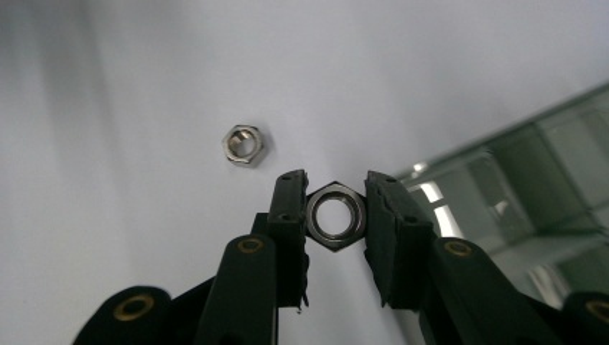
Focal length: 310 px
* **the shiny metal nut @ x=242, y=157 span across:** 0.022 metres
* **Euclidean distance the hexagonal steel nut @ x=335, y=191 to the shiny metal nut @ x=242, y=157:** 0.078 metres
